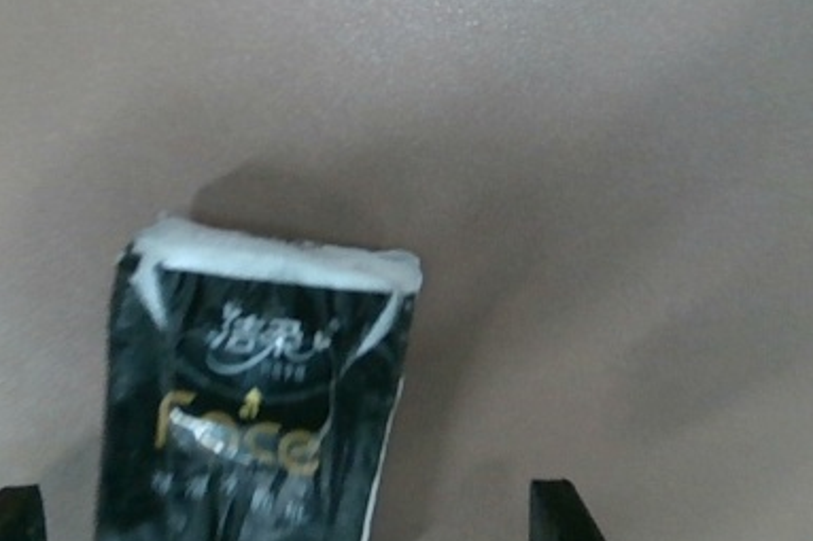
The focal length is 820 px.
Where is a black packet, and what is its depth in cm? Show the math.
Position in the image: (255, 380)
Edge pixels: (107, 405), (383, 455)
Apparent size = sqrt((383 - 107)^2 + (455 - 405)^2) = 280 px
Actual size ≈ 5.2 cm
Distance from the camera = focal length * actual size / apparent size = 820 * 5.2 / 280 = 15.2 cm
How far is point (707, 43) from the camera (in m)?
0.157
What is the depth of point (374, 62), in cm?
16.3
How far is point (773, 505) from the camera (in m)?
0.172
